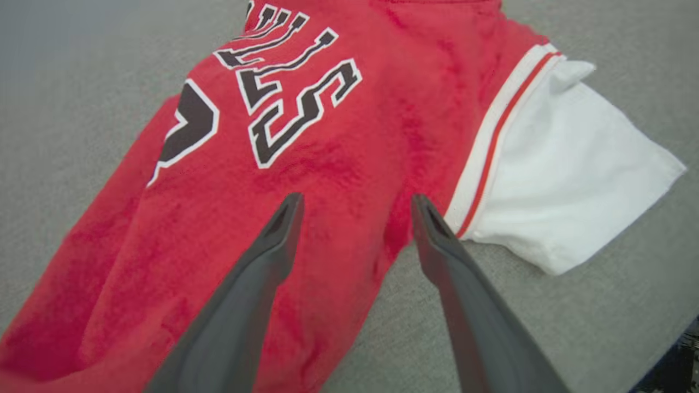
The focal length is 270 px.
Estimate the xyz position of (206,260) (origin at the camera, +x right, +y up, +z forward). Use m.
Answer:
(-0.066, -0.034, 0.120)

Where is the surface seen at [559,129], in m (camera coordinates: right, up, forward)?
(0.125, 0.034, 0.154)

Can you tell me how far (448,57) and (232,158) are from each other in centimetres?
13.8

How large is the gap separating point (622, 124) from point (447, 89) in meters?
0.113

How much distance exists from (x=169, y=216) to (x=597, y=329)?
218mm

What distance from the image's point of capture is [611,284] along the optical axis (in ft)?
0.429

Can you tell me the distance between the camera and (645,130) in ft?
0.501

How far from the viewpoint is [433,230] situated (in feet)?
0.277

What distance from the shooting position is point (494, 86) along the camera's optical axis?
15.4 centimetres

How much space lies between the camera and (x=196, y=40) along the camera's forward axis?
0.703 ft

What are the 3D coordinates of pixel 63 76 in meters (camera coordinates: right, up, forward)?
(-0.262, 0.101, 0.225)

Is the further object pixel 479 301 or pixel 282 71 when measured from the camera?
pixel 282 71

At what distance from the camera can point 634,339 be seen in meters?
0.125

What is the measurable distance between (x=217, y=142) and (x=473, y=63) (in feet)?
0.500

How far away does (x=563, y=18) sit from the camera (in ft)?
0.605

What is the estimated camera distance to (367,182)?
0.428 feet

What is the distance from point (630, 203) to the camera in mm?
140

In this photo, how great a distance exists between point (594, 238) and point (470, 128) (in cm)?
8.8

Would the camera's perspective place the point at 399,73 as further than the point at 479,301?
Yes

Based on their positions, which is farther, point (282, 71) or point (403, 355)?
point (282, 71)

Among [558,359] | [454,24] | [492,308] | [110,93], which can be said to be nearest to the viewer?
[492,308]

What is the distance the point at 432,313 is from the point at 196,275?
114 mm

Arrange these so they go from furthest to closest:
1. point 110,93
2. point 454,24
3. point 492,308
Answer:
point 110,93 > point 454,24 > point 492,308
